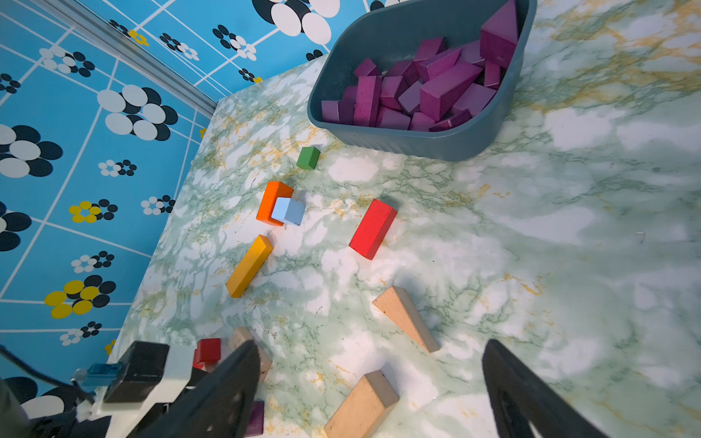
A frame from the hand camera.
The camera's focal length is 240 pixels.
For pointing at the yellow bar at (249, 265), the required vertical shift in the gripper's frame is down.
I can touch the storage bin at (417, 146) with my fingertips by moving 0.052 metres right, 0.033 metres up and 0.192 metres forward.
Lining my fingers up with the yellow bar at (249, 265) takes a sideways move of 0.171 metres left.
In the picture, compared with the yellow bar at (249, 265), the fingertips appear lower.
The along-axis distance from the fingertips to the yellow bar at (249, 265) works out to 0.225 metres.
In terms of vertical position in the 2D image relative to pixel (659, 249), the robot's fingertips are further down.
